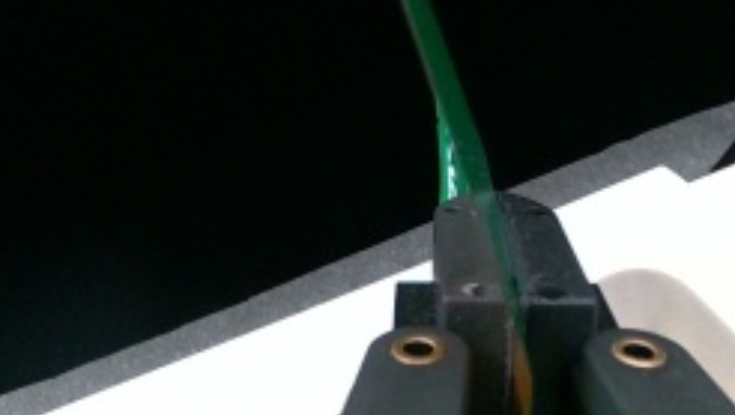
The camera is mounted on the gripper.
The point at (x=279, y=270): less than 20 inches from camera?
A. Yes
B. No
B
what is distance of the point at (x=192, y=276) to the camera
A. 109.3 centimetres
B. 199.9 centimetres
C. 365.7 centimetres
A
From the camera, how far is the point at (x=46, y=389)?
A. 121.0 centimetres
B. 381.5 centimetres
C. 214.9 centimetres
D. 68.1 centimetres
A
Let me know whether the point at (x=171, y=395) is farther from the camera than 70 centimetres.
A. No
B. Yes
A
